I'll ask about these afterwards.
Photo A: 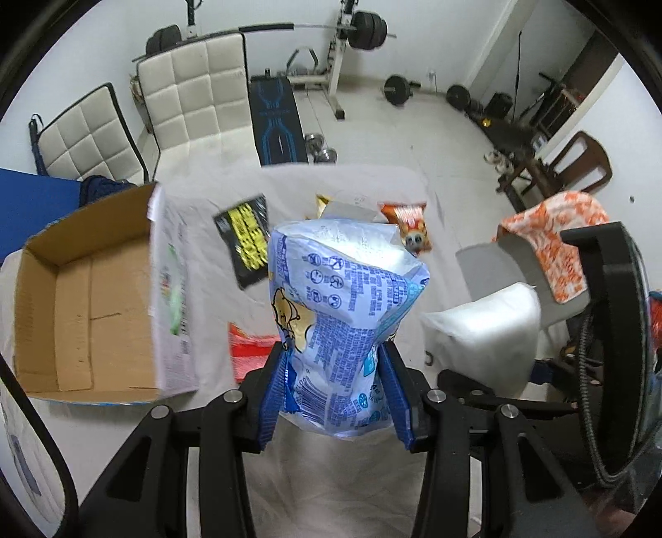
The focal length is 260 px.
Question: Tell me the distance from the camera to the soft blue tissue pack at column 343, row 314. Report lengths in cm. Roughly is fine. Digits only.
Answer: 8

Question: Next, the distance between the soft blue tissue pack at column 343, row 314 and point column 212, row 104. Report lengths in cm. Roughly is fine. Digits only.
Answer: 101

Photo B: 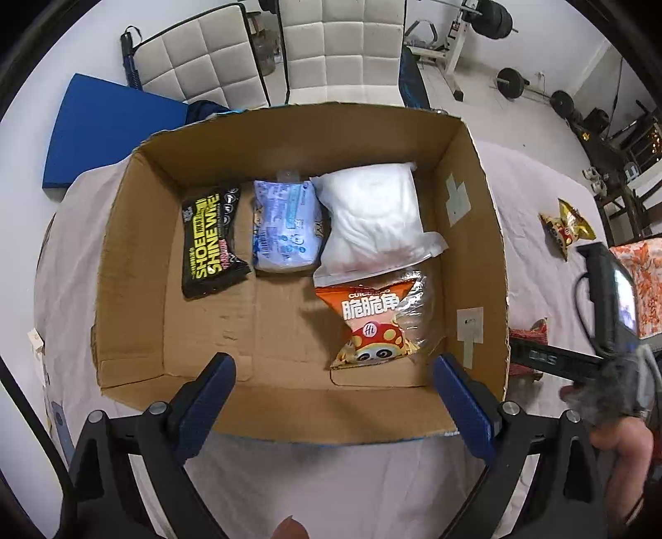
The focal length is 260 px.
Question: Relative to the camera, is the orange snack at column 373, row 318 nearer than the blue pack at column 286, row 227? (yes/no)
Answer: yes

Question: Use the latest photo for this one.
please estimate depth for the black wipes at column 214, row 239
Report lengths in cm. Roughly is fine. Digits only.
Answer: 24

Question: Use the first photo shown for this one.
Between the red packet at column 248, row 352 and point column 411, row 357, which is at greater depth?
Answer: point column 411, row 357

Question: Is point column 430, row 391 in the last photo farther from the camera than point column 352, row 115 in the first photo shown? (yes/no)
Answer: no

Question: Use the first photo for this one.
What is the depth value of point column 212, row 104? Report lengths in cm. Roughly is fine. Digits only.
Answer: 69

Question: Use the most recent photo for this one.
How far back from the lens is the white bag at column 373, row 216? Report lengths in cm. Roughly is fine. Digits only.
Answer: 21

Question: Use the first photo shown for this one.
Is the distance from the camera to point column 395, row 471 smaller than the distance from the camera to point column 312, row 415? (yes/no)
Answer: no

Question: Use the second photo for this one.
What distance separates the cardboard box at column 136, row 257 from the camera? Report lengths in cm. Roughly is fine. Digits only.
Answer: 21

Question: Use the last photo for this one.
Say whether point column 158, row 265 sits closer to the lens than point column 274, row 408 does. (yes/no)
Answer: no

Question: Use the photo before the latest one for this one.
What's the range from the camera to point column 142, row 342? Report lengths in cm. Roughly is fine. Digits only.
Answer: 27

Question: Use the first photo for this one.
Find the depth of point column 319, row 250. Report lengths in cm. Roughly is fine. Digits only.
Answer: 9

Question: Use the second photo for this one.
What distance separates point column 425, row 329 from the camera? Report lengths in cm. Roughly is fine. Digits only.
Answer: 25

